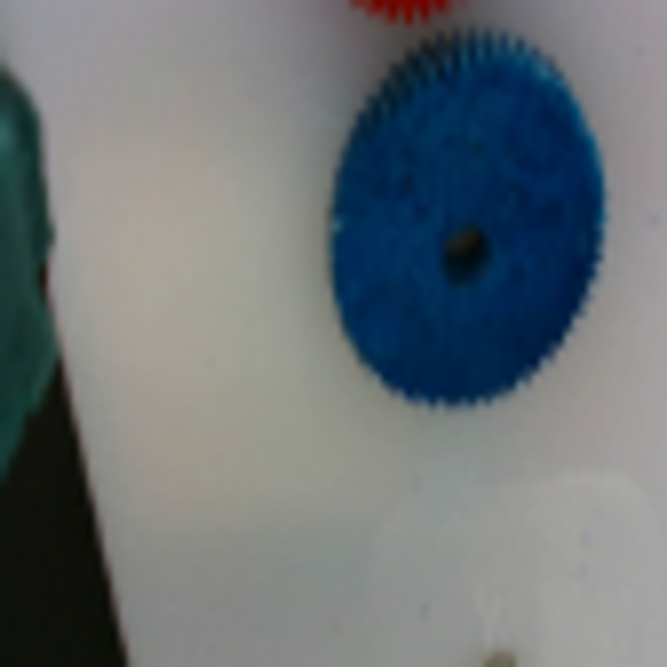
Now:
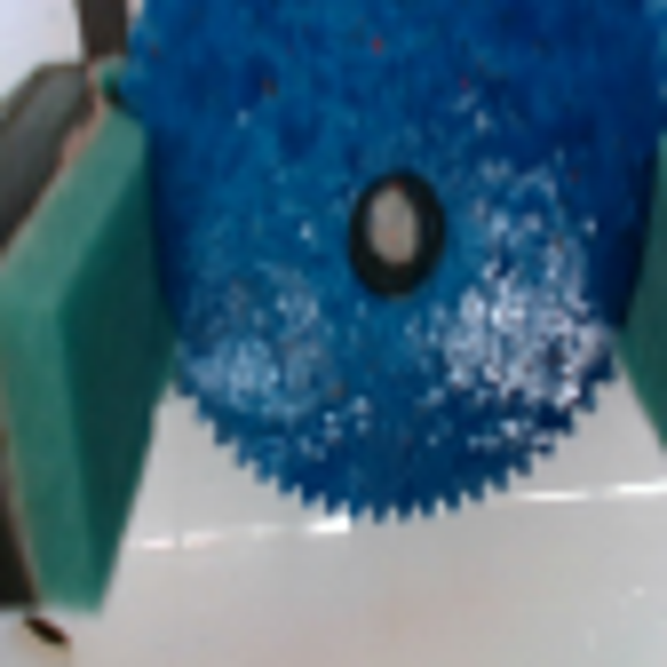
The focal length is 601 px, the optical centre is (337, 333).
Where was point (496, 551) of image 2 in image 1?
out of view
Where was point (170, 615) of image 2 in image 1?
out of view
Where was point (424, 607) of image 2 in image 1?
out of view
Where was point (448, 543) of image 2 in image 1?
out of view
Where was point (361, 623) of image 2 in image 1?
out of view
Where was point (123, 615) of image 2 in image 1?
out of view
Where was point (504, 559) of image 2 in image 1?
out of view
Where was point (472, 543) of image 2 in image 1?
out of view
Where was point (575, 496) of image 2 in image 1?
out of view
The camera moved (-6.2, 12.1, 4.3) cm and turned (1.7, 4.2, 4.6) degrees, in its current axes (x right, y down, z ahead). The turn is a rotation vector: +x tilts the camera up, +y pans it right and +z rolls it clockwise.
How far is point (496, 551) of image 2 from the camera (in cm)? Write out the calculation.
In image 1: out of view, so can't triangulate
Depth by eye ~ 27.6 cm
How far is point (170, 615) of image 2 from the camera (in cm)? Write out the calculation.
In image 1: out of view, so can't triangulate
Depth by eye ~ 28.7 cm
